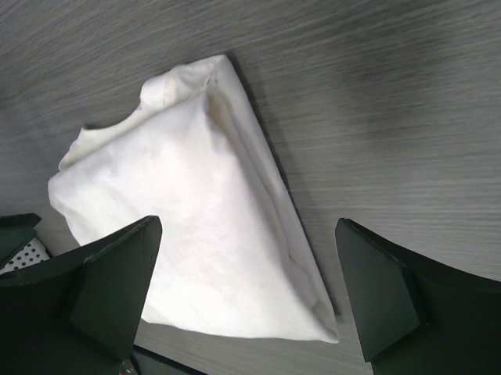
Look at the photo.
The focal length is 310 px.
State the distance between the gripper fingertips and the cloth at column 189, row 160.
Answer: 82 millimeters
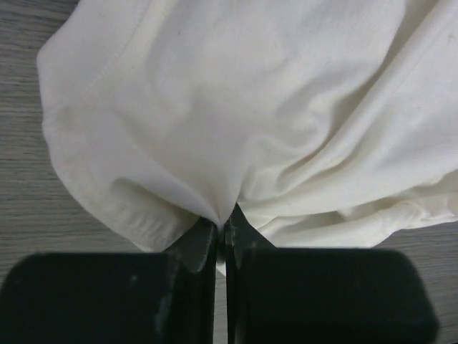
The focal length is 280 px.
State the distance between the gripper fingertips and the large cream-white cloth t-shirt at column 308, row 112.
Answer: 65 millimeters
